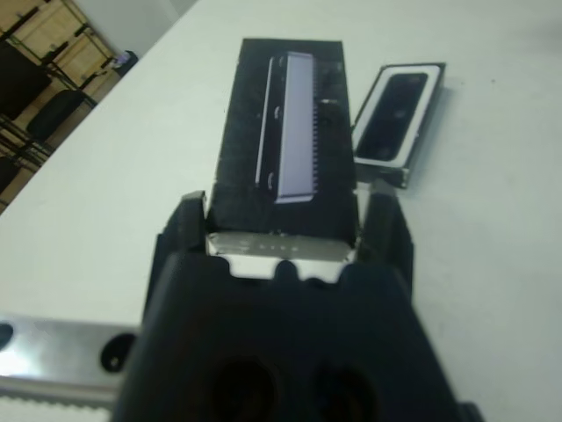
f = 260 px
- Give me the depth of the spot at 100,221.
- Close to 318 mm.
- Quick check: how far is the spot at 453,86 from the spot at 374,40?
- Estimated: 112 mm.
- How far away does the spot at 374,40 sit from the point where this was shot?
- I'd estimate 273 mm.
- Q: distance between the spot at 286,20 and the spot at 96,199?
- Close to 371 mm.
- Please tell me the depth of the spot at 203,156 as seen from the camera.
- Roughly 297 mm.
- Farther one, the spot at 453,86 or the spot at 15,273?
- The spot at 15,273 is more distant.
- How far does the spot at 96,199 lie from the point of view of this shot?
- That's 349 mm.
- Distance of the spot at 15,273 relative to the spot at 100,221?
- Somewhere around 157 mm.
